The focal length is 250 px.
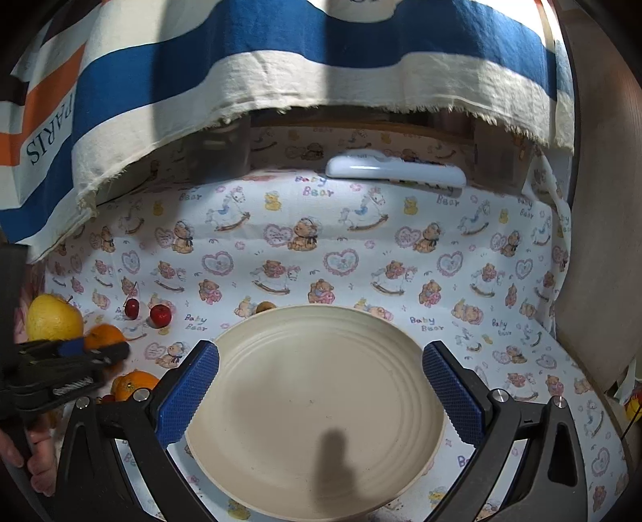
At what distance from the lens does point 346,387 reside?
0.18 meters

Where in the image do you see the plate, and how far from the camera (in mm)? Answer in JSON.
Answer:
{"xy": [321, 401], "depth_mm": 172}

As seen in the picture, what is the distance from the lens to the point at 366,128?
307 millimetres

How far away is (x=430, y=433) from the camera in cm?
13.6

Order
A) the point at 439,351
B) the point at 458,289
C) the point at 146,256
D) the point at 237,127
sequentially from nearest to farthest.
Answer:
the point at 439,351 < the point at 237,127 < the point at 146,256 < the point at 458,289

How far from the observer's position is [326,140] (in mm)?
306

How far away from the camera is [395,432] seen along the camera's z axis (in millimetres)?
146

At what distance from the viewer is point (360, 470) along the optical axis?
0.12 meters

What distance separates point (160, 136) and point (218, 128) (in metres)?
0.07

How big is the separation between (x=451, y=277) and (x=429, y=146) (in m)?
0.19

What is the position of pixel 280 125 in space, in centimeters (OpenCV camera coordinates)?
(-5.8, -20.7, 30.4)

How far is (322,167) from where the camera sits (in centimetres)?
27.8

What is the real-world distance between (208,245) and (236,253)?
3.2cm

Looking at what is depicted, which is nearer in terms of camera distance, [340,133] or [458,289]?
[458,289]

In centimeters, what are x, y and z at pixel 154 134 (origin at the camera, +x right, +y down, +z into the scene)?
(-14.3, -11.7, 15.1)

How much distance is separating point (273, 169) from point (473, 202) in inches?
9.16

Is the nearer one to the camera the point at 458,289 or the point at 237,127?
the point at 237,127

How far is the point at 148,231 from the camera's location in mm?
227
